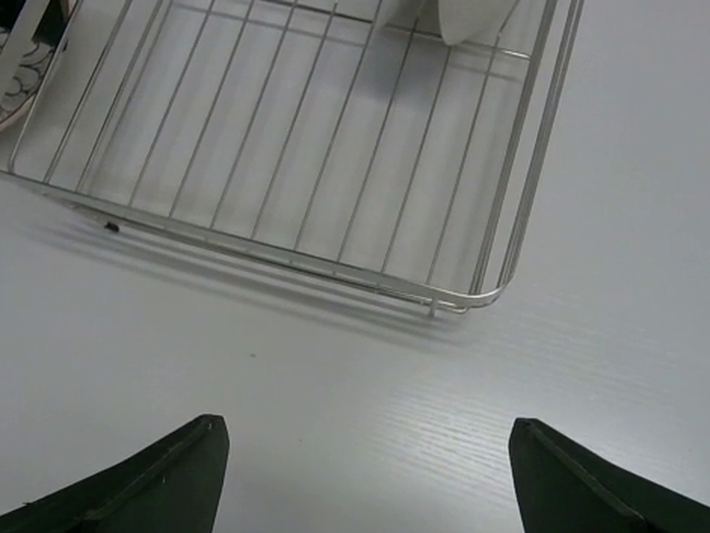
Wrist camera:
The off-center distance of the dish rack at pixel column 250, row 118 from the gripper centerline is 8.5 centimeters to the left.
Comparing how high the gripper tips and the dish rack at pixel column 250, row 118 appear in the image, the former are lower.
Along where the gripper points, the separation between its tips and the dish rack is 33.3 centimeters.
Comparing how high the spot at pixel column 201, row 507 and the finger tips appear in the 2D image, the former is lower.
